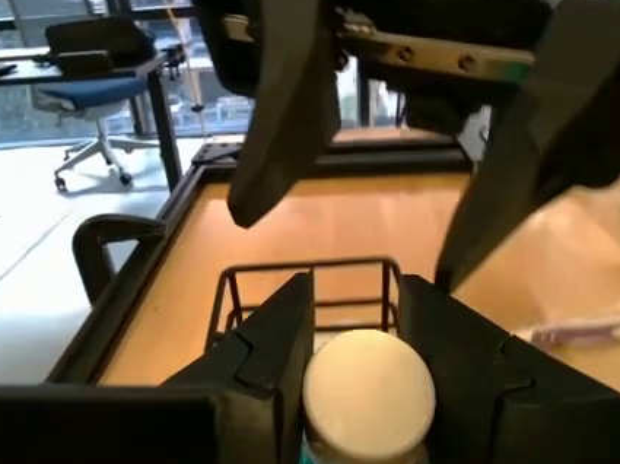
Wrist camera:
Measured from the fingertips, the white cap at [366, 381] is 0.031 m away.
